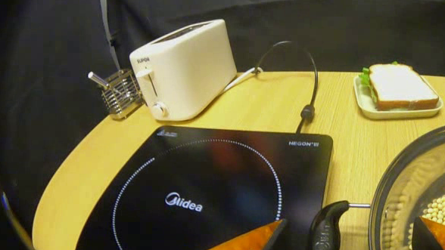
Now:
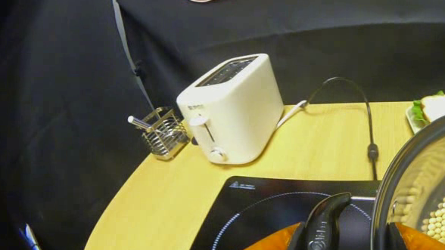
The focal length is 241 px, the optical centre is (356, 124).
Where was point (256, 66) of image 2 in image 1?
[208, 28]
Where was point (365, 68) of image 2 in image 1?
[322, 40]
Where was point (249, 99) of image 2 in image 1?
[194, 54]
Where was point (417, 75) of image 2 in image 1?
[376, 49]
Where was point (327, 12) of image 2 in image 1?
out of view
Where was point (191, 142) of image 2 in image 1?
[144, 102]
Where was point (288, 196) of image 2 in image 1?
[201, 143]
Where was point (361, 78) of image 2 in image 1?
[318, 50]
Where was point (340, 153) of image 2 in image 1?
[278, 113]
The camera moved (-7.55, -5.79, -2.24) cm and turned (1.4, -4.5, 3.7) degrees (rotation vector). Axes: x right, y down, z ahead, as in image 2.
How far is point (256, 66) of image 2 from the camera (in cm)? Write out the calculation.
Same point in image 1: (208, 28)
Lens distortion: too large to triangulate
Depth by eye ~ 41.0 cm
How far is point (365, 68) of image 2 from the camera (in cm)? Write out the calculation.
Same point in image 1: (322, 40)
Lens distortion: too large to triangulate
Depth by eye ~ 59.8 cm
